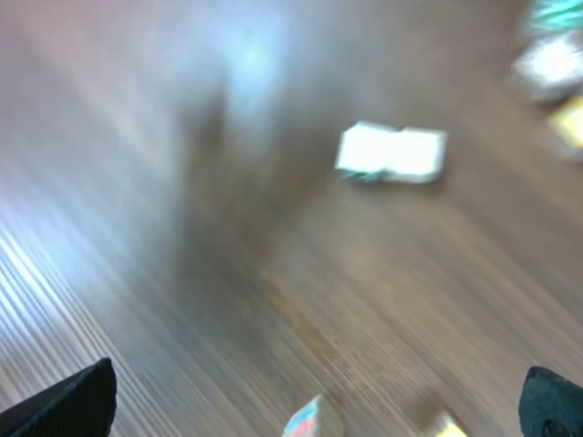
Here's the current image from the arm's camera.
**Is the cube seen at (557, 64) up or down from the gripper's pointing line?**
Up.

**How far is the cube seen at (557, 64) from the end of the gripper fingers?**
Approx. 11.7 inches.

